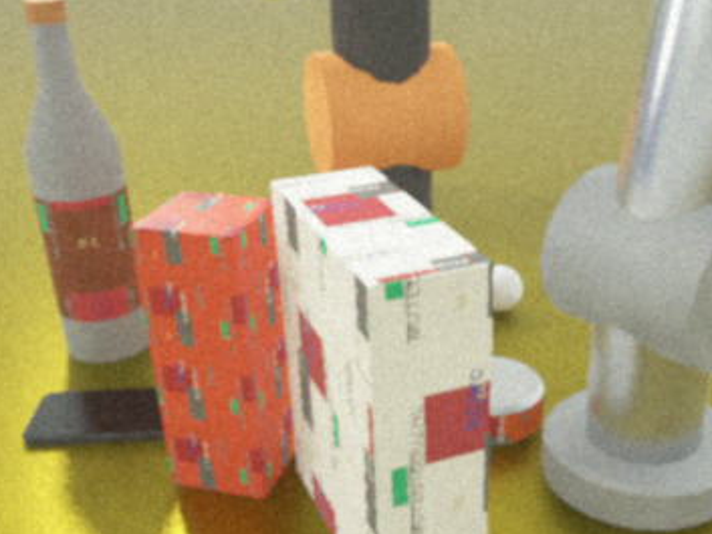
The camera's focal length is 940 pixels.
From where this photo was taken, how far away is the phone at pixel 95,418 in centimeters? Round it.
74
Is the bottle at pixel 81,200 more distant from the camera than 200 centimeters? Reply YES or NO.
NO
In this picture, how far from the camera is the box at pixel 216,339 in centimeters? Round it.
61
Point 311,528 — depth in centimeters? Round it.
62
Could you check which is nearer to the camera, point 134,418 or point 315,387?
point 315,387
